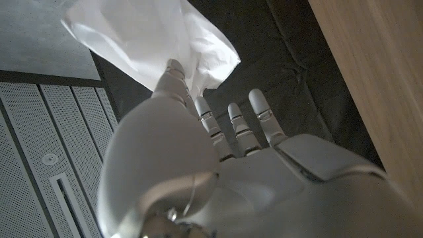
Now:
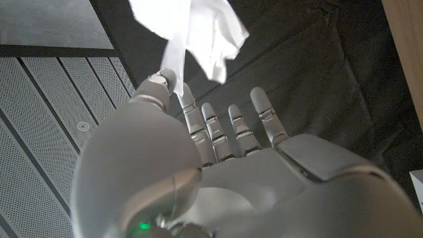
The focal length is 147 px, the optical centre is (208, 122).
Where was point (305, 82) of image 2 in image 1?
[285, 129]
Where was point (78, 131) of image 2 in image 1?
[42, 165]
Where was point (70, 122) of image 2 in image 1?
[35, 155]
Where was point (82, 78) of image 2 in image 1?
[63, 109]
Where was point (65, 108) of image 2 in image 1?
[33, 138]
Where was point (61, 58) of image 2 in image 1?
[41, 86]
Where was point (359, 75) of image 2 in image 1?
[331, 126]
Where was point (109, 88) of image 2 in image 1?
[90, 119]
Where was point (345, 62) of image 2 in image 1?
[317, 114]
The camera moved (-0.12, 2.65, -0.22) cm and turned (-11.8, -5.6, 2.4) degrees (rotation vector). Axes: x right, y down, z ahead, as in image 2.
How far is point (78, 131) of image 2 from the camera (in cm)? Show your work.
Match in image 1: (42, 165)
Lens distortion: small
Corrected for the turn = (42, 165) rotated by (11.8, 5.6, -2.4) degrees = (78, 137)
Disparity in y = 137 - 131 = 6 px, too small to triangulate
Depth by eye: about 109.7 cm
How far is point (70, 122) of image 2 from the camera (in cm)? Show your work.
Match in image 1: (35, 155)
Lens distortion: small
Corrected for the turn = (35, 155) rotated by (11.8, 5.6, -2.4) degrees = (70, 129)
Disparity in y = 129 - 122 = 7 px, too small to triangulate
Depth by eye: about 108.4 cm
